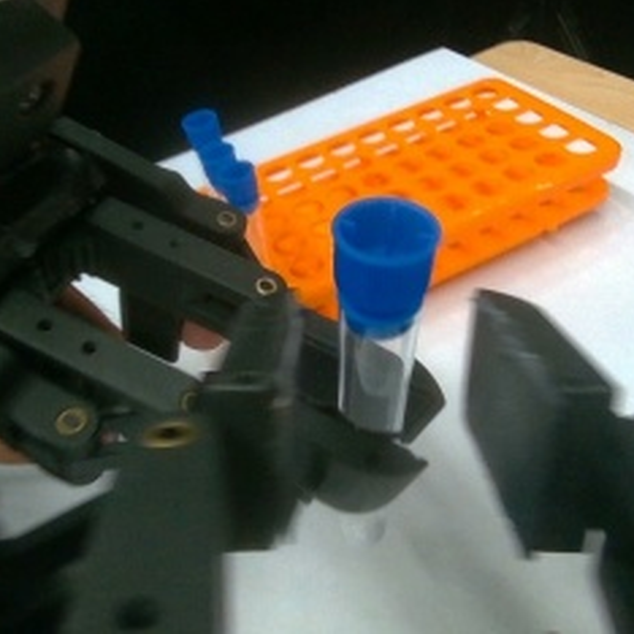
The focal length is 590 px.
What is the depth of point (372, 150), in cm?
36.9
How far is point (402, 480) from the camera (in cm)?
11.9
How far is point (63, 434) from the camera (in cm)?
10.8
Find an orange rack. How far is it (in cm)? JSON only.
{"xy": [480, 153], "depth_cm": 35.1}
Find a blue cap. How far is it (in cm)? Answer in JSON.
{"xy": [386, 231], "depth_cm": 9.0}
